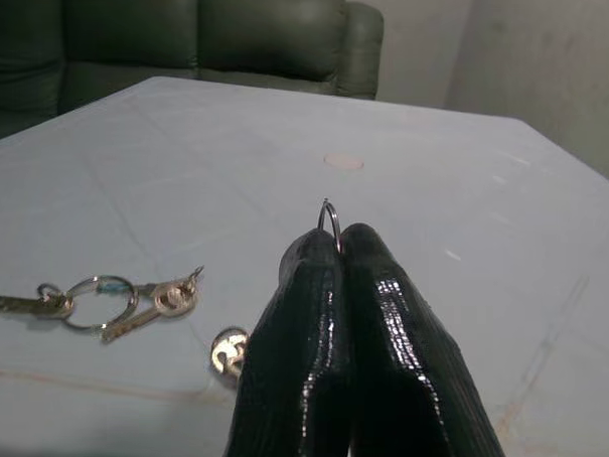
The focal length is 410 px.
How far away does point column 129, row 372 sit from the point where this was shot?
0.199 m
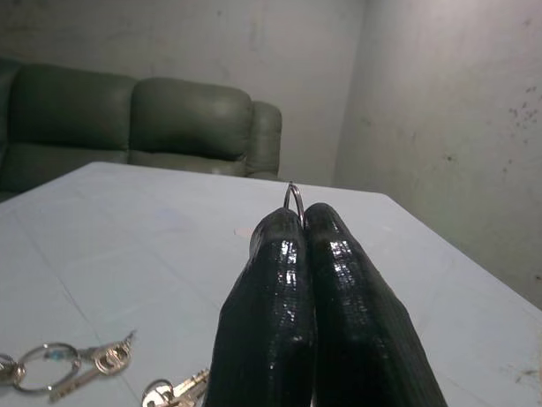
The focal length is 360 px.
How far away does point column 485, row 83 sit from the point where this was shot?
0.917 m
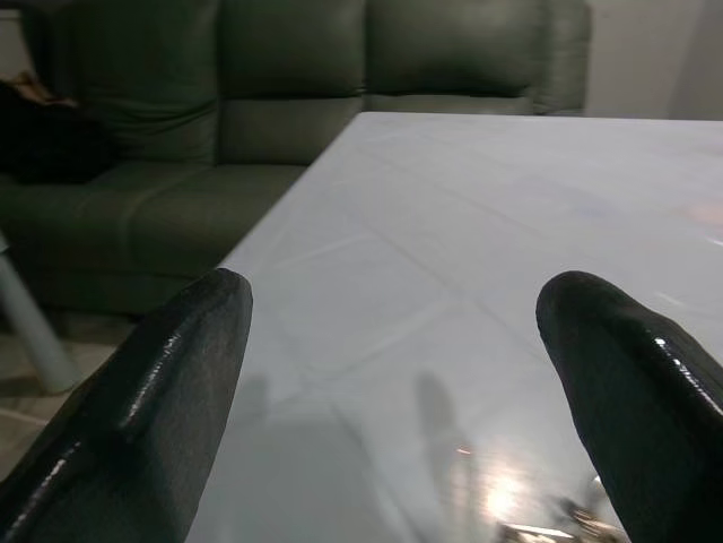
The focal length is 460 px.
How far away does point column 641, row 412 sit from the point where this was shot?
0.068 m
